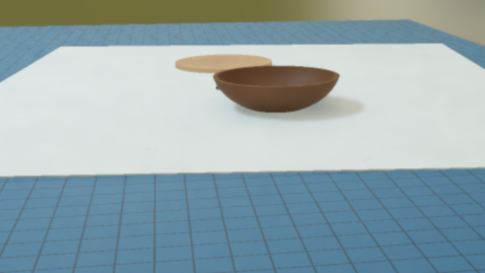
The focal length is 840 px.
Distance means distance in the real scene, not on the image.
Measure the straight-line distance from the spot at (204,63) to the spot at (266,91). 0.224 m
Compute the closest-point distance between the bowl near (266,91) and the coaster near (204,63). 0.104 m
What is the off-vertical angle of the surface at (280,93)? 29 deg
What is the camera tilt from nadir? 76 deg
